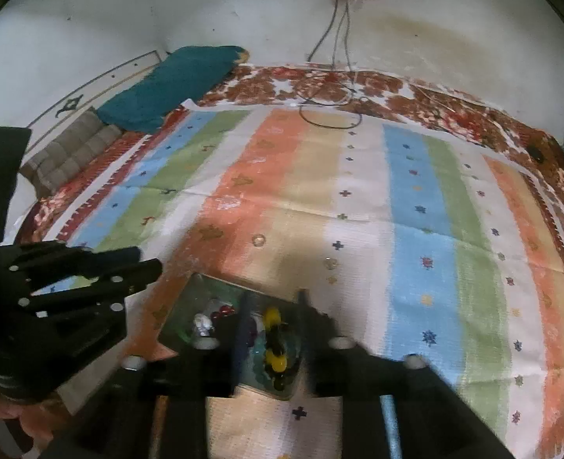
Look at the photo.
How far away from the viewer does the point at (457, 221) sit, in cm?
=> roughly 35.7cm
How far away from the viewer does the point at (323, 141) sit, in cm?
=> roughly 52.6cm
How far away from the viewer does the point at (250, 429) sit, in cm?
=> roughly 18.4cm
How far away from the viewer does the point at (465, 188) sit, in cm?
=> roughly 42.0cm
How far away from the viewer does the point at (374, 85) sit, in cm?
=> roughly 73.2cm
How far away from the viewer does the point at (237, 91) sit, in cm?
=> roughly 78.1cm
